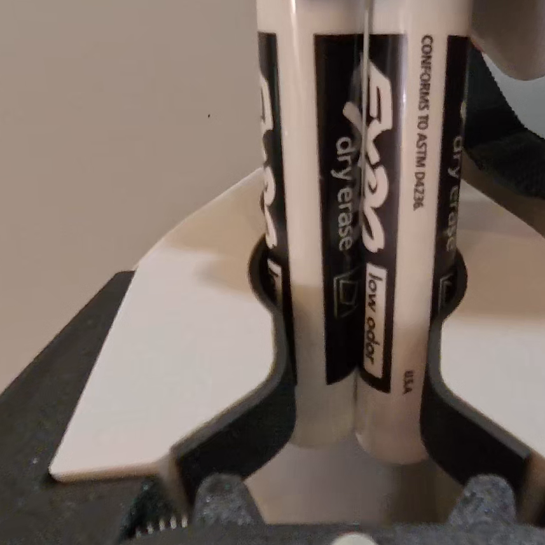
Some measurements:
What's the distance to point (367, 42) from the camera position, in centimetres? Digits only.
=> 7.3
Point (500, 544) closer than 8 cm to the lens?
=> Yes.
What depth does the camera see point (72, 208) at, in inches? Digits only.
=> 7.3
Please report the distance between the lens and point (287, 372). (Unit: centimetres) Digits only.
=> 8.1
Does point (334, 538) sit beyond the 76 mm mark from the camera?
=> No.
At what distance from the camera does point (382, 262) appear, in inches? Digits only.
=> 3.2
